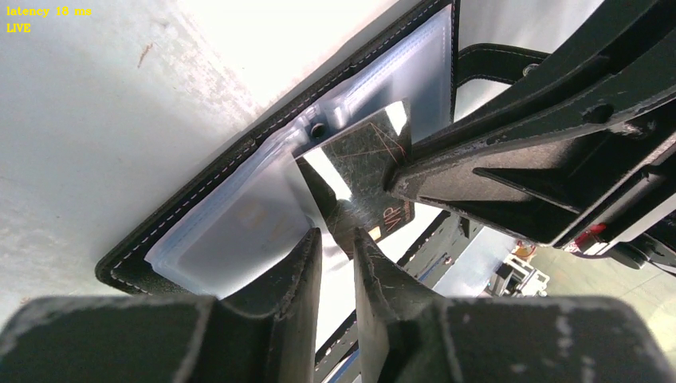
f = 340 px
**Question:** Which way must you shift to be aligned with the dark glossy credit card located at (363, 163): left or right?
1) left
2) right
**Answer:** 2

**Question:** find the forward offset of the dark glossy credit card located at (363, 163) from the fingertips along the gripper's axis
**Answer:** 17 mm

